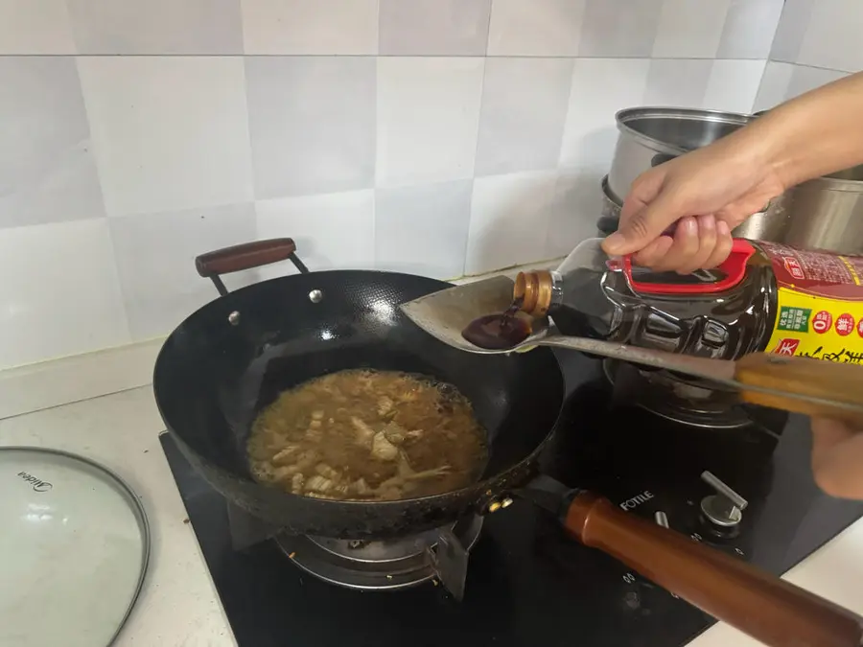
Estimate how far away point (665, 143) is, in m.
0.98
